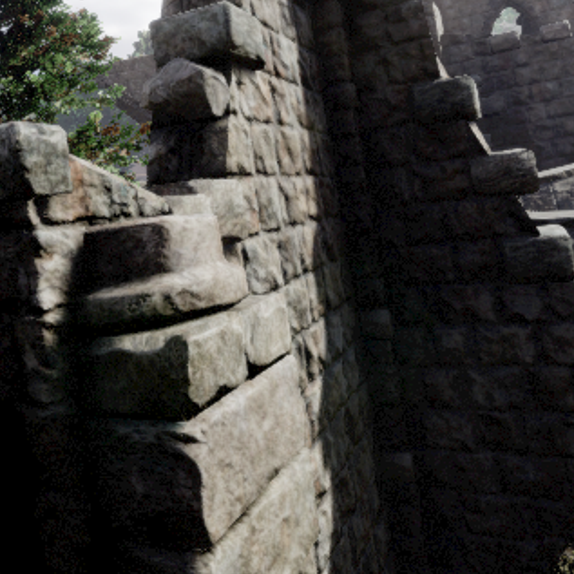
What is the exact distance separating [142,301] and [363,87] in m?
5.29

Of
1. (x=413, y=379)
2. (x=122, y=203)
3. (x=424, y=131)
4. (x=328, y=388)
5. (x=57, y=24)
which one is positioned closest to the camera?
(x=122, y=203)

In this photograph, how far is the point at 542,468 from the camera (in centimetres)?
685

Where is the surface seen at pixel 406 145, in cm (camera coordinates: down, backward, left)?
(-168, -670, -140)

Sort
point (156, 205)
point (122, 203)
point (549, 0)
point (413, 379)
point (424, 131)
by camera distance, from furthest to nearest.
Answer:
1. point (549, 0)
2. point (413, 379)
3. point (424, 131)
4. point (156, 205)
5. point (122, 203)

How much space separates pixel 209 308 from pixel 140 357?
379 millimetres

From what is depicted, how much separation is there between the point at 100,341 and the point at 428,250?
203 inches

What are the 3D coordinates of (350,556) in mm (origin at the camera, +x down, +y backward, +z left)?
(2436, -5964, -570)

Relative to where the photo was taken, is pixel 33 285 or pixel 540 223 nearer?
pixel 33 285

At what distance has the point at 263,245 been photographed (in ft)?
15.4

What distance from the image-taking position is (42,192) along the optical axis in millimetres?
2209

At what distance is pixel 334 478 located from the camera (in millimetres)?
5745

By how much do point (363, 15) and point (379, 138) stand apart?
151 centimetres

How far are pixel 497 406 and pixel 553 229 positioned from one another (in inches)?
82.0

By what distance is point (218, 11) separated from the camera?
13.8 feet

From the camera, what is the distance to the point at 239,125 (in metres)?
4.47

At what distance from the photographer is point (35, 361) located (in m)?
2.25

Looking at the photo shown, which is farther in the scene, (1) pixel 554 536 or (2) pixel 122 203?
(1) pixel 554 536

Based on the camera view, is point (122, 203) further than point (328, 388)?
No

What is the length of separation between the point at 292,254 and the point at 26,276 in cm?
323

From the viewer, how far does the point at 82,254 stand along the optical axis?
2.41m

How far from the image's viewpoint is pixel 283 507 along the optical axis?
111 inches

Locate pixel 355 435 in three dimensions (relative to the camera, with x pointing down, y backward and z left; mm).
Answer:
(1482, -6437, -698)
